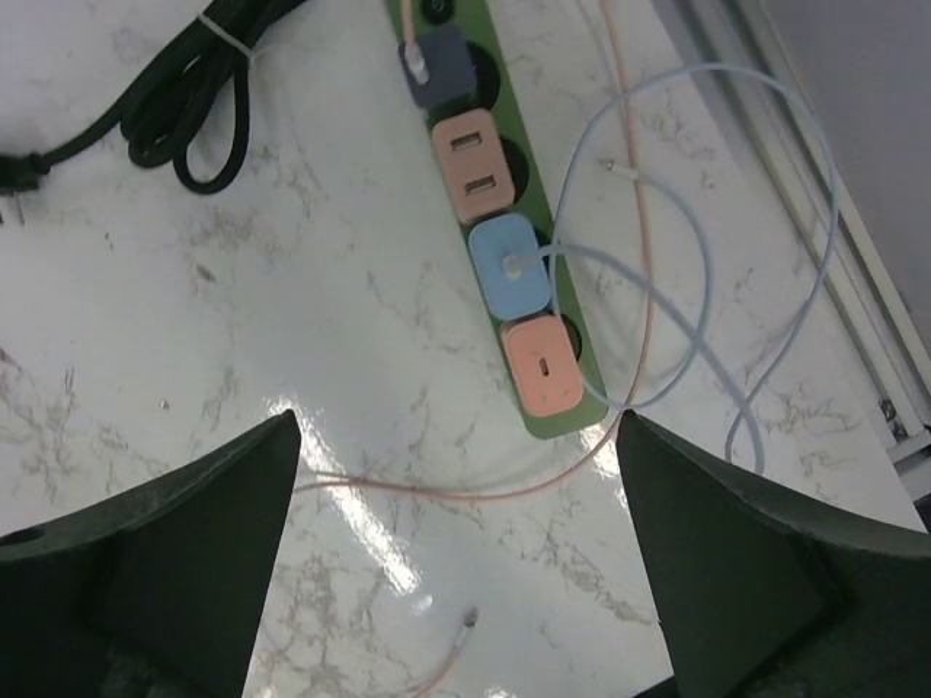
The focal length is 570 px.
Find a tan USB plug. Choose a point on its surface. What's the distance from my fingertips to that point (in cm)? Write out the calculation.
Where the fingertips would meet: at (455, 430), depth ≈ 14.9 cm
Tan USB plug: at (467, 141), depth ≈ 23.2 cm
Forward = object depth - fingertip depth = 23.2 - 14.9 = 8.3 cm
Right of the fingertips ≈ 0.4 cm
Down from the fingertips ≈ -10.6 cm
Distance = √(forward² + right² + down²) = √(8.3² + 0.4² + (-10.6)²) = 13.5 cm
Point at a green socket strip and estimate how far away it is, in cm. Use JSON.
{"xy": [483, 37], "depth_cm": 26.9}
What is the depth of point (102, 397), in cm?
32.6
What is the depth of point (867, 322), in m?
0.332
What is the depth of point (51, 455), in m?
0.332
